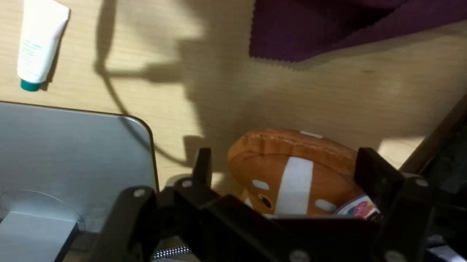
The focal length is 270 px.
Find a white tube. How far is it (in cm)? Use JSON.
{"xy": [42, 43], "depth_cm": 17.2}
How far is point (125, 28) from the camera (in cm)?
17.2
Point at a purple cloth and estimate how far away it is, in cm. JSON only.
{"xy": [310, 29], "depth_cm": 16.2}
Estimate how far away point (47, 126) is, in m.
0.220
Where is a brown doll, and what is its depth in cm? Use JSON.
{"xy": [263, 160], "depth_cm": 17.7}
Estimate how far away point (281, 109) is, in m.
0.201
